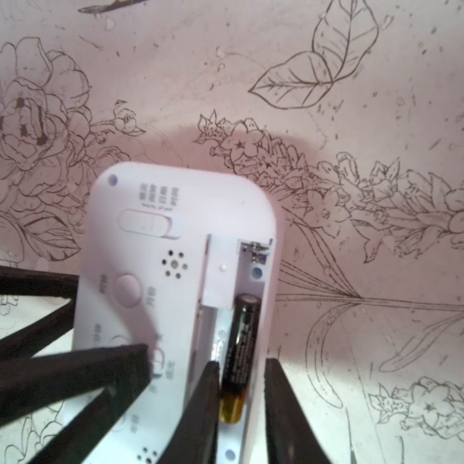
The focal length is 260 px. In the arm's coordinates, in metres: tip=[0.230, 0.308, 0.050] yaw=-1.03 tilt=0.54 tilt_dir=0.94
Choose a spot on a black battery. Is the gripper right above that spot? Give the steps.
Black battery: pixel (239, 353)
Spot straight below the gripper: (243, 376)
Error right in the image ≈ 0.000 m
Error up in the image ≈ 0.009 m
Image right, in the arm's axes = (cos(yaw), sin(yaw)) = (cos(-1.03), sin(-1.03)) = (0.515, -0.857)
Image up, in the arm's axes = (-sin(yaw), cos(yaw)) = (0.857, 0.515)
Move = error right · image right + error up · image up = 0.000 · (0.515, -0.857) + 0.009 · (0.857, 0.515) = (0.008, 0.005) m
New position = tip + move = (0.230, 0.308) + (0.008, 0.005) = (0.238, 0.313) m
Length of the move = √(0.008² + 0.005²) = 0.009 m
Lined up (within 0.02 m)? 0.009 < 0.02, so yes
